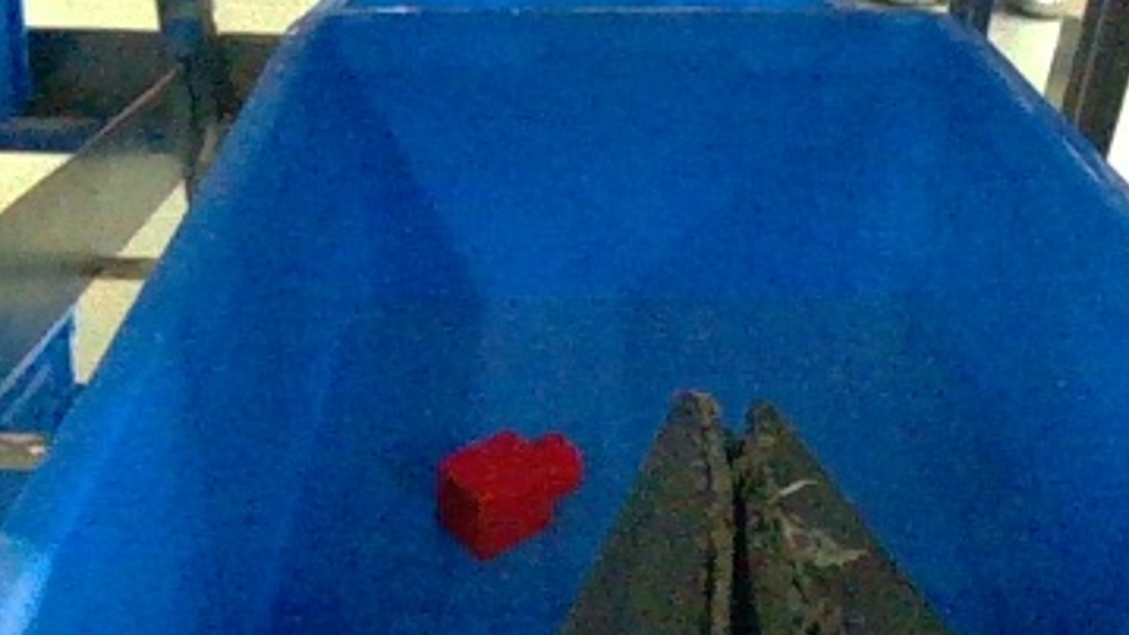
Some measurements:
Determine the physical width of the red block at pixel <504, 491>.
About 4.4 cm.
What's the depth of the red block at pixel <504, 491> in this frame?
The red block at pixel <504, 491> sits about 49.8 cm away.
